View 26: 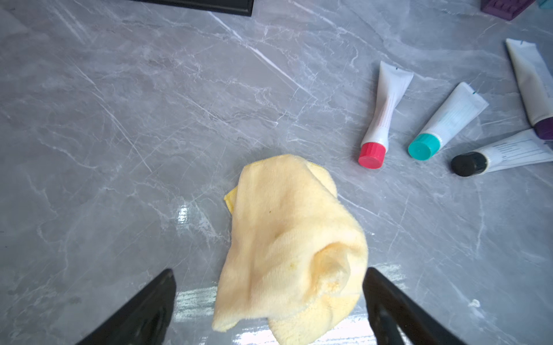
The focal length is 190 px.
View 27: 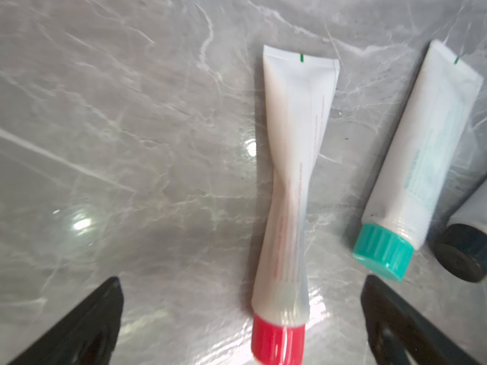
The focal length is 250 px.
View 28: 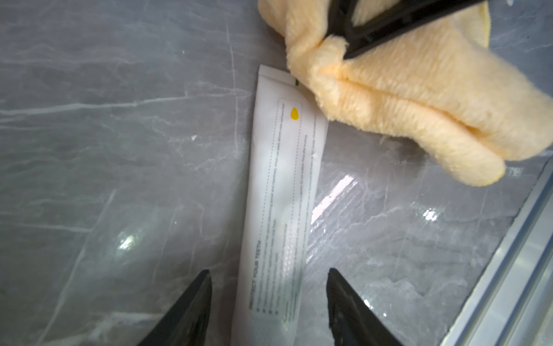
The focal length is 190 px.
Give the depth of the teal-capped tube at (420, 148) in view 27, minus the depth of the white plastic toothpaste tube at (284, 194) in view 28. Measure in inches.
2.3
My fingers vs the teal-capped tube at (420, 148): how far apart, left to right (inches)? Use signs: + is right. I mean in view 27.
+4.5
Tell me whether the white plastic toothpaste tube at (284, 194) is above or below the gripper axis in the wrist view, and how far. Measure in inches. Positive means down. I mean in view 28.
-1.2
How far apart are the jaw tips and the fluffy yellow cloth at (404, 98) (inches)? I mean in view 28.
4.0
